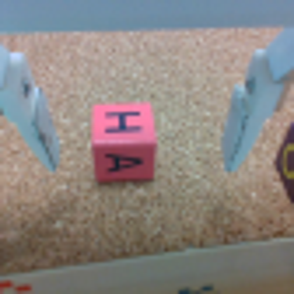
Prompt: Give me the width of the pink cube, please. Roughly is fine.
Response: 3 cm.

